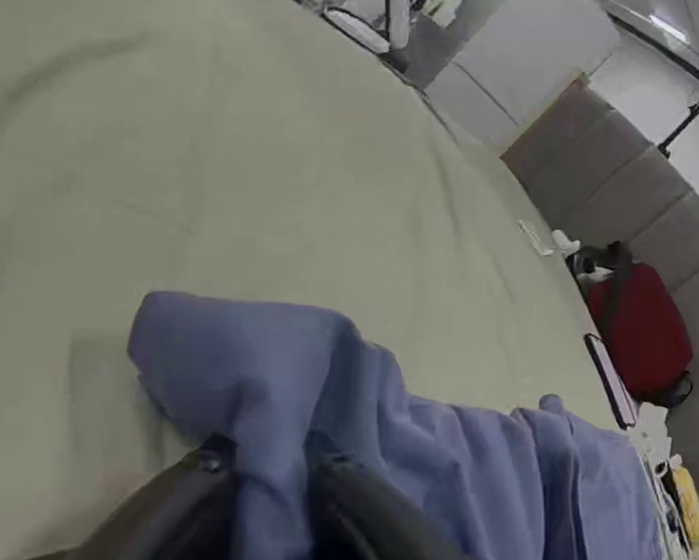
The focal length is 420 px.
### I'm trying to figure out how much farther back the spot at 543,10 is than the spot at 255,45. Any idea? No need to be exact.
2157 millimetres

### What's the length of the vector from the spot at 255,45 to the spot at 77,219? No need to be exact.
343 millimetres

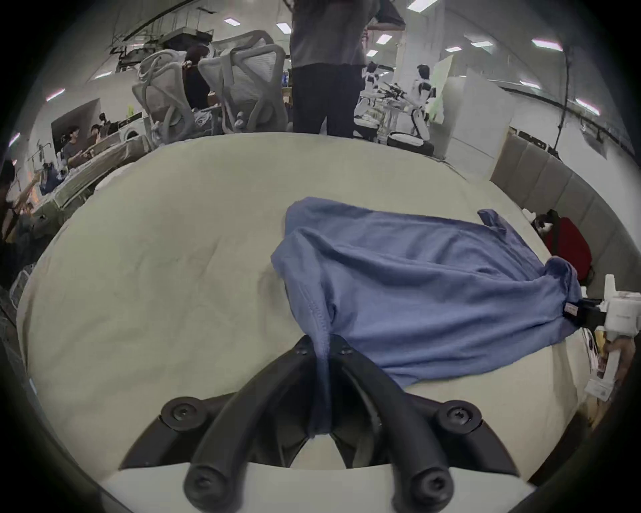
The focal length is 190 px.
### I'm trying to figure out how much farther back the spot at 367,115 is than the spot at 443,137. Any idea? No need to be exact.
867 millimetres

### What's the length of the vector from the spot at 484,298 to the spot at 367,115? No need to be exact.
4304 millimetres

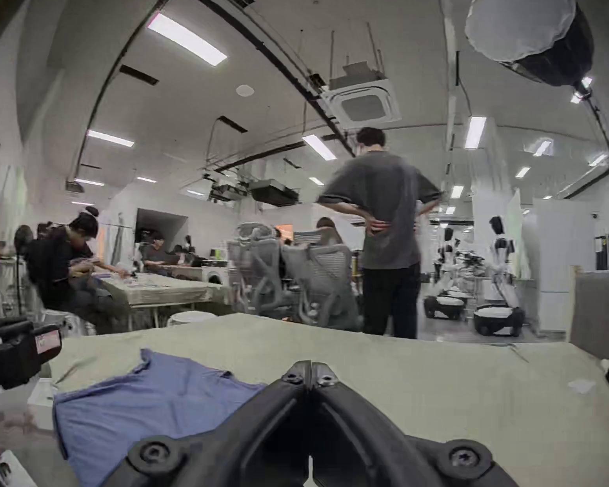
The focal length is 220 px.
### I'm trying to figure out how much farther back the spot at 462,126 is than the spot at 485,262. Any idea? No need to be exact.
2440 millimetres

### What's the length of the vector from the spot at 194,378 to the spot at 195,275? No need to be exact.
2804 millimetres

